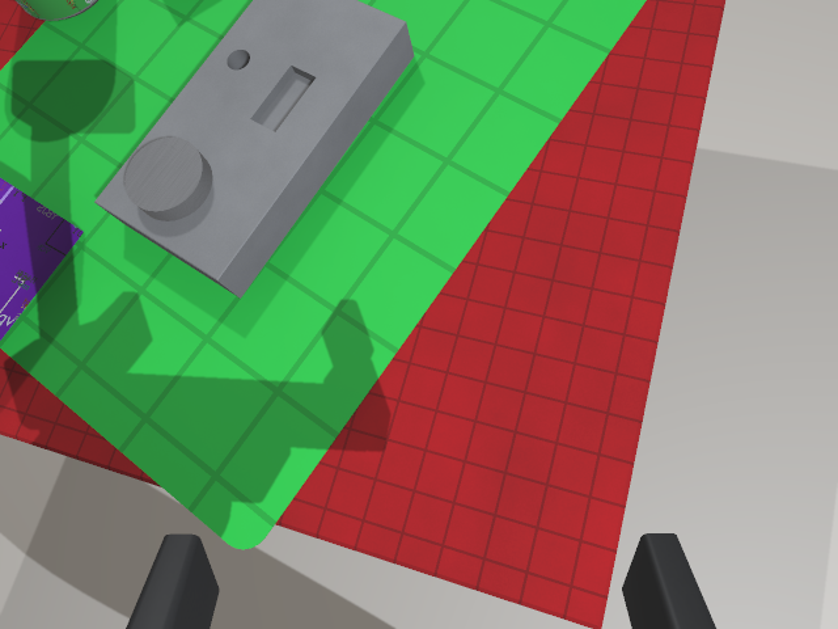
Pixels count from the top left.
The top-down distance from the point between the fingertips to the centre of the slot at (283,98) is 231 mm.
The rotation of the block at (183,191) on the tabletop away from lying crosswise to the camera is 57°.
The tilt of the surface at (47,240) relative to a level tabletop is 90°.
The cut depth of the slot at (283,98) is 6 mm.
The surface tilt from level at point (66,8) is 89°.
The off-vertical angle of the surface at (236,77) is 90°.
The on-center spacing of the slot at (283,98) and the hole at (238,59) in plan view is 37 mm.
